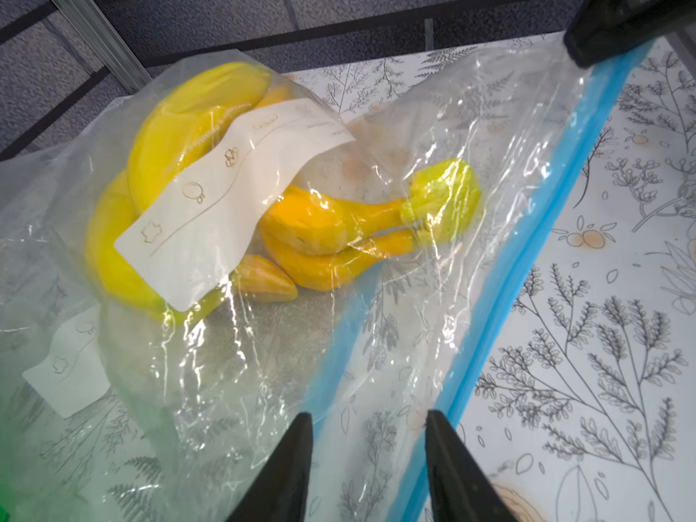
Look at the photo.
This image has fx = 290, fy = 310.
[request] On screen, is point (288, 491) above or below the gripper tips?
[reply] below
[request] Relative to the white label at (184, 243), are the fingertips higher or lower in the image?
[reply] lower
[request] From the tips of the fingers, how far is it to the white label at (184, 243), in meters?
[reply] 0.116 meters
